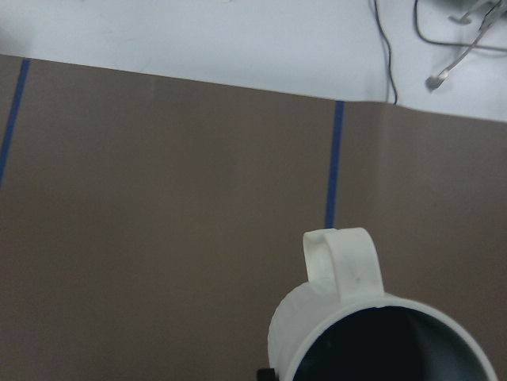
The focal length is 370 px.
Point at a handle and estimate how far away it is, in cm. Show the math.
Position in the image: (342, 255)
Opposite edges: (338, 230), (347, 299)
Size in pixels = sqrt((347 - 338)^2 + (299 - 230)^2) = 70 px
Physical size: about 3.3 cm
Distance = focal length * physical size / size in pixels = 370 * 3.3 / 70 = 17.4 cm
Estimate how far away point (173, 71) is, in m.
0.57
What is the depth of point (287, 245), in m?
0.42
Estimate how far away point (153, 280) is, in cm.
42.1
